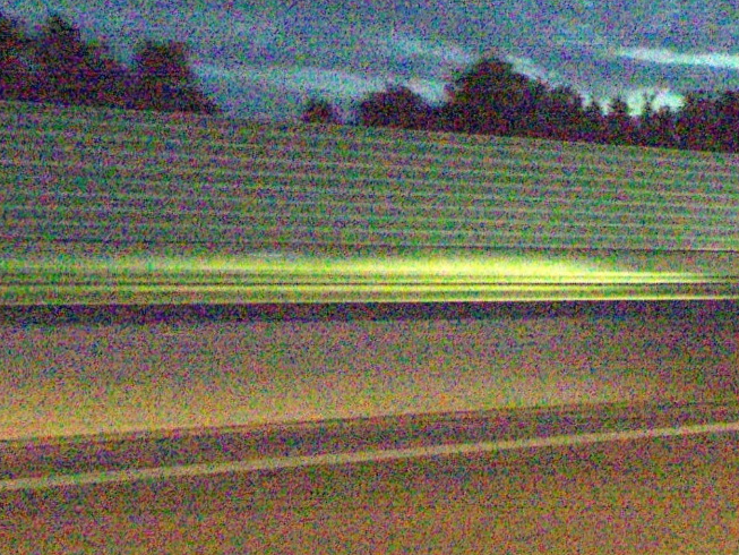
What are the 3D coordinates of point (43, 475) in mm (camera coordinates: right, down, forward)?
(-2090, 1240, 7729)

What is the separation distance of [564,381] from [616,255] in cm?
2354

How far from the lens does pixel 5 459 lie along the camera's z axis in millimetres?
8130

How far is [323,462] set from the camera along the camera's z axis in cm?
792

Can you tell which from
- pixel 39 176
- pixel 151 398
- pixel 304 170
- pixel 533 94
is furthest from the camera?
pixel 533 94

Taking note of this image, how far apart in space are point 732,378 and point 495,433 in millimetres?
3058

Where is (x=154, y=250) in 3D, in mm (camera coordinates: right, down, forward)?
(-5062, -640, 27949)

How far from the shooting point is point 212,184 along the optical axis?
28.5m

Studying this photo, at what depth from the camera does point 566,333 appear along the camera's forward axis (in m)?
10.1

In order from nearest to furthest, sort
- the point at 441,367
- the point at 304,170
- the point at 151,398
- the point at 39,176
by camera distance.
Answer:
the point at 151,398
the point at 441,367
the point at 39,176
the point at 304,170

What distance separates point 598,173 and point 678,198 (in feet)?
10.0

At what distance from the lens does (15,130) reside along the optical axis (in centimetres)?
2684

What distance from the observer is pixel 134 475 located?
7527 millimetres

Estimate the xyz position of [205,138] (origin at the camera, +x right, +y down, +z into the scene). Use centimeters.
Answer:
(-395, -331, 2841)

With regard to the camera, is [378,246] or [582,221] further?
[582,221]

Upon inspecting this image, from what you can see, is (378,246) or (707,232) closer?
(378,246)

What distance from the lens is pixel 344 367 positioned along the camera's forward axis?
365 inches

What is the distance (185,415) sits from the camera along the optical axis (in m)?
8.79

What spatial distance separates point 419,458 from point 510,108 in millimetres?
56362

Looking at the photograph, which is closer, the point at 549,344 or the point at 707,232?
the point at 549,344

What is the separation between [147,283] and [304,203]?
4825 millimetres

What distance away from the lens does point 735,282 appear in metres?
33.0

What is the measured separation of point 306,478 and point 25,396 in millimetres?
2279
